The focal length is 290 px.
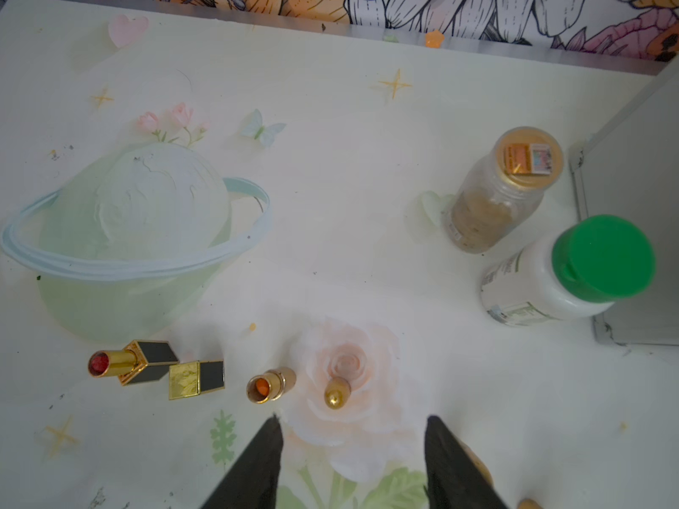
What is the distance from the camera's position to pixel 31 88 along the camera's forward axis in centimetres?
36.0

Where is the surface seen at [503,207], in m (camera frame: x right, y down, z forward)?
(0.107, -0.028, 0.183)

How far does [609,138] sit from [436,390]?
22.6 cm

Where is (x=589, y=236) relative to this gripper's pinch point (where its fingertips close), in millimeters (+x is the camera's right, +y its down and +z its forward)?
(120, -63, 44)

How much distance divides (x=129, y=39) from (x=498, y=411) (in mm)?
541

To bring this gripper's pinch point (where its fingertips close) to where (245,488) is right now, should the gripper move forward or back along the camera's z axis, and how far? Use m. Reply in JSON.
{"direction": "back", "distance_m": 0.030}

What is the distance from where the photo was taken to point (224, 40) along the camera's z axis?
350mm

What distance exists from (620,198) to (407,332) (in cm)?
18.2

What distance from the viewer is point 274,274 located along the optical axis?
0.265 meters

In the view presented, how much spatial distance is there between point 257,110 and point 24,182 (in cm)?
25.9

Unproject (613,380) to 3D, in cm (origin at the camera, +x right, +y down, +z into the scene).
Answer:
(21.5, 9.2, 21.0)

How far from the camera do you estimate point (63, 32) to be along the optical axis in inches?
14.96

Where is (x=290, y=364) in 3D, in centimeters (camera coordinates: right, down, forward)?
(-4.1, 8.7, 24.1)

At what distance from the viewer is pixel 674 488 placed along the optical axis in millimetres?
187

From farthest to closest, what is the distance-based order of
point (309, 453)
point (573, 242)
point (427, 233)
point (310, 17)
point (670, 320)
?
point (310, 17)
point (427, 233)
point (309, 453)
point (670, 320)
point (573, 242)

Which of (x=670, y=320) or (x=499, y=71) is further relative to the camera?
(x=499, y=71)

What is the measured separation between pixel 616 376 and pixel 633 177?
0.141 meters

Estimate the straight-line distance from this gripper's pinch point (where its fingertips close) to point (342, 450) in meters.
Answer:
0.154

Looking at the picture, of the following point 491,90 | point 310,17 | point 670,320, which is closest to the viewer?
point 670,320

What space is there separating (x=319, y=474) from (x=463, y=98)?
1.147 feet

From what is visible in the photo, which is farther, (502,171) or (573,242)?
(502,171)

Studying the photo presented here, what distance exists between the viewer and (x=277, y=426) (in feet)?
0.287

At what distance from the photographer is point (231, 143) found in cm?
31.0

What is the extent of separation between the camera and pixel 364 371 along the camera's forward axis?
0.763 feet

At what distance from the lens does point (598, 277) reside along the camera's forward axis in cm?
13.2

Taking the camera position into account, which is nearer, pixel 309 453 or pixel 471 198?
pixel 471 198

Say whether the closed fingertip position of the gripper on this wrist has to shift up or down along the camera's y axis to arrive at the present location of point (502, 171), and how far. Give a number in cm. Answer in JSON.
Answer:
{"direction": "up", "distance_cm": 10.0}
